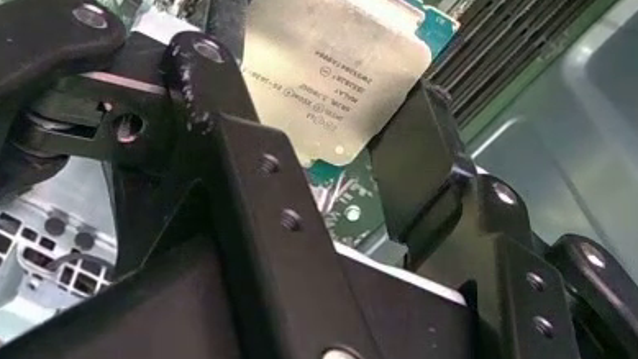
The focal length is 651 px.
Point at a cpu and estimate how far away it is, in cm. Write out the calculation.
Pixel: (333, 74)
Opposite edges: (246, 10), (400, 104)
Span in pixels = sqrt((400 - 246)^2 + (104 - 10)^2) = 180 px
True span ≈ 4.2 cm
Distance = focal length * true span / span in pixels = 651 * 4.2 / 180 = 15.2 cm
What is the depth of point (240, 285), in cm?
7.0
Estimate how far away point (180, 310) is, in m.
0.068
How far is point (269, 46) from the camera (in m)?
0.142
